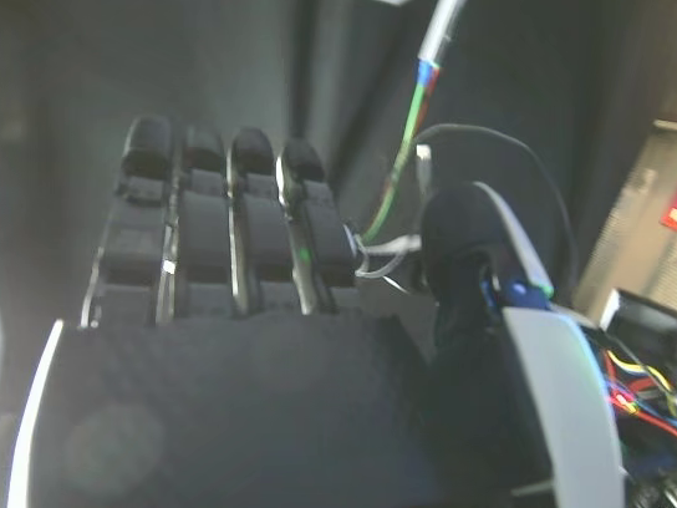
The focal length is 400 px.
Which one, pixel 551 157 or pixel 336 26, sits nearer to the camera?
pixel 336 26

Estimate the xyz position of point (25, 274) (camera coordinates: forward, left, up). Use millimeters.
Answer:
(695, 565, -36)

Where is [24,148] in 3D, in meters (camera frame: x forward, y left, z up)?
(0.618, 0.502, 0.169)

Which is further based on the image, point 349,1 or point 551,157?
point 551,157

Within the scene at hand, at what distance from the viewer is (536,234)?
1037 millimetres

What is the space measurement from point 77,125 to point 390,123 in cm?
54.9

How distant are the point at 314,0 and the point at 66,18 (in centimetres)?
37.0

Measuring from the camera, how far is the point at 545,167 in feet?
3.128

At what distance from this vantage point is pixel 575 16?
81.4 cm

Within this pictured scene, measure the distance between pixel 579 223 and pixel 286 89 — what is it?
33.43 inches

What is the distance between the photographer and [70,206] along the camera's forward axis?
675mm

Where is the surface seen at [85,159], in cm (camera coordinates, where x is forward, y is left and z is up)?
(65.2, 42.0, 15.6)

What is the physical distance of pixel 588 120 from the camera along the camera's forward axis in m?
0.930

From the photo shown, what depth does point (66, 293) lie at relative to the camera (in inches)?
28.77

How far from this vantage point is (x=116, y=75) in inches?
24.10

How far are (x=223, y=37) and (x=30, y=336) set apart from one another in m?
0.654

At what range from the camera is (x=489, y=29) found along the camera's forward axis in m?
0.779

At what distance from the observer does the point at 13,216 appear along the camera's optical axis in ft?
2.133

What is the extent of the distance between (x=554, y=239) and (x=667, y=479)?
0.899 m

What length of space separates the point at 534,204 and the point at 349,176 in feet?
1.643

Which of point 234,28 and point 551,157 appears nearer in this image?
point 234,28
